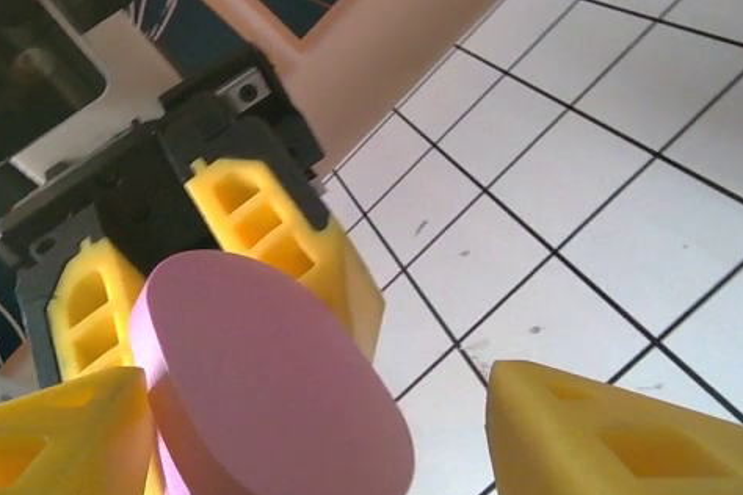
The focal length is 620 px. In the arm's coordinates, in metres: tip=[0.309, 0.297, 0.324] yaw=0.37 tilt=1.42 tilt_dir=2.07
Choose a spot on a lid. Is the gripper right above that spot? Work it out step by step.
Lid: at (278, 398)
Where the gripper would land: (331, 403)
Gap right in the picture ≈ -0.005 m
Gap up in the picture ≈ 0.000 m
Picture right, in the arm's axes = (cos(yaw), sin(yaw)) = (cos(0.37), sin(0.37)) = (0.932, 0.362)
Picture up, in the arm's axes = (-sin(yaw), cos(yaw)) = (-0.362, 0.932)
Move = gap right × picture right + gap up × picture up = -0.005 × (0.932, 0.362) + 0.000 × (-0.362, 0.932) = (-0.005, -0.002) m
Goal = tip + move = (0.309, 0.297) + (-0.005, -0.002) = (0.304, 0.295) m
Length of the move = √((-0.005)² + (-0.002)²) = 0.005 m
Lined up (within 0.02 m)? 0.005 < 0.02, so yes
